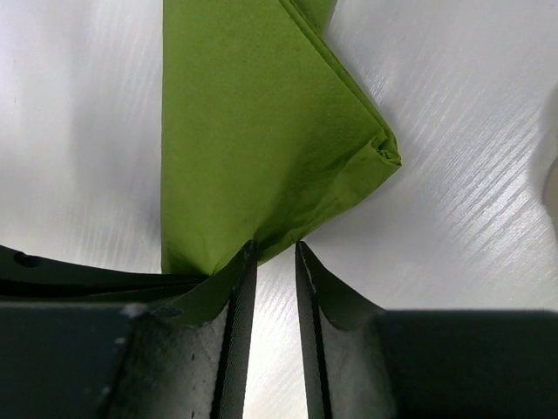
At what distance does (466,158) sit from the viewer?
0.396 feet

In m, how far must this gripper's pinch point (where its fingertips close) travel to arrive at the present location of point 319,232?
0.02

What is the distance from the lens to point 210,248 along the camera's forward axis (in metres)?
0.16

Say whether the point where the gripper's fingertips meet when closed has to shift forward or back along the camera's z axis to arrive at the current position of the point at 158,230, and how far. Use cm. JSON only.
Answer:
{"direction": "forward", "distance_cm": 3.8}

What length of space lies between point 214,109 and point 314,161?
0.153ft

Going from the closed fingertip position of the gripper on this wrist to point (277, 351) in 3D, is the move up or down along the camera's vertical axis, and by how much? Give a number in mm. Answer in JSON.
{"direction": "down", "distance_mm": 60}

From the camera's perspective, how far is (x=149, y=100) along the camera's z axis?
16.0cm

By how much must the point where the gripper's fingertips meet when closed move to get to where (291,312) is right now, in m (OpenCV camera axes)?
(0.009, 0.035, 0.025)

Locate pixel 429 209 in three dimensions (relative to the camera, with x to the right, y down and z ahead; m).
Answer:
(0.058, 0.000, 0.132)

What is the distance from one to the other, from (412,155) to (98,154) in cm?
15.9

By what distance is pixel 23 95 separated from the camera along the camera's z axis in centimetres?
18.8

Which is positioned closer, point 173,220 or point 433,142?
point 433,142

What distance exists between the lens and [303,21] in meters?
0.12

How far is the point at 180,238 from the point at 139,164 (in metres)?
0.04

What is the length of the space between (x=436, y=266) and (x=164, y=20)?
0.15 metres

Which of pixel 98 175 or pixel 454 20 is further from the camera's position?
pixel 98 175

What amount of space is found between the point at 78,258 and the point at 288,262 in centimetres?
14.8

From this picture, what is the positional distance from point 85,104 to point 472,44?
0.17 m

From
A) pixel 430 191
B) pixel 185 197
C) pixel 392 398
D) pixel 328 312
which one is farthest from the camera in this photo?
pixel 185 197

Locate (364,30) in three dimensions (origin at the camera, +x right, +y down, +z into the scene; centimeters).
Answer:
(2.9, -6.2, 11.8)

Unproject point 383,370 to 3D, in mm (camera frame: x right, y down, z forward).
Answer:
(10, 15, 32)

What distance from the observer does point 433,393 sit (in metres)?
0.03

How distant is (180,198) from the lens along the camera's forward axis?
0.16 m

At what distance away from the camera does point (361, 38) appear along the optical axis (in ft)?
0.39

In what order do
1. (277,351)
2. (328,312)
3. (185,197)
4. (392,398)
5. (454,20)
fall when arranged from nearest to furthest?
(392,398), (328,312), (454,20), (185,197), (277,351)

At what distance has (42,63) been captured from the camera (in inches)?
6.90

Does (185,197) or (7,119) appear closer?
(185,197)
